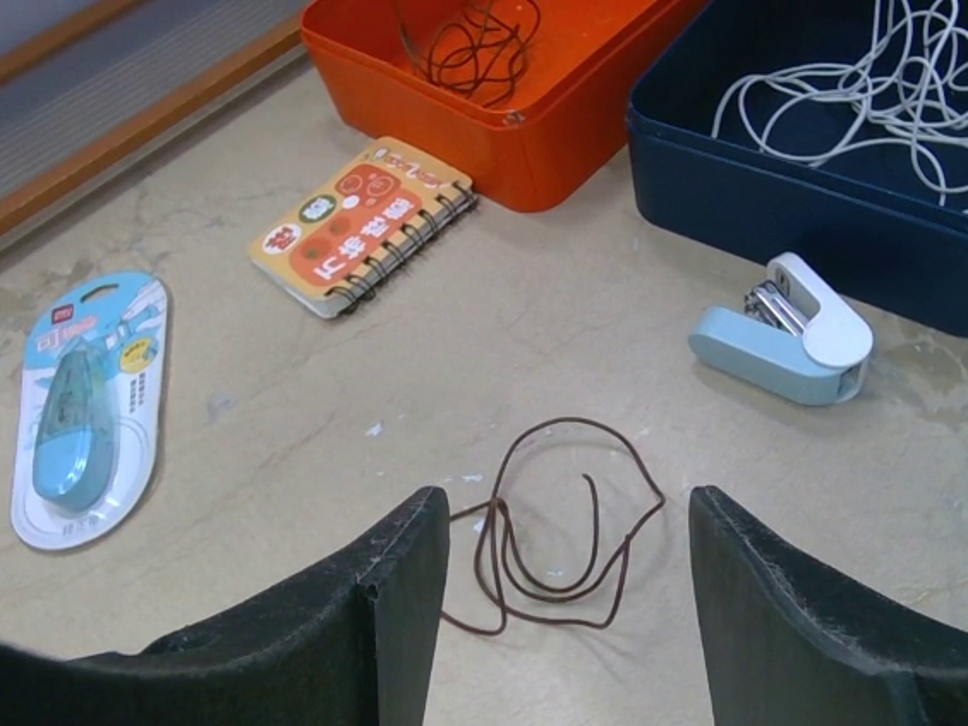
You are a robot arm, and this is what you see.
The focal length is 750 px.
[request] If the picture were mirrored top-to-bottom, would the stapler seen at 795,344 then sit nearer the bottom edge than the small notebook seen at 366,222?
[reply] no
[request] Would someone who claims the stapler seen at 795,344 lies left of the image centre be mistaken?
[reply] yes
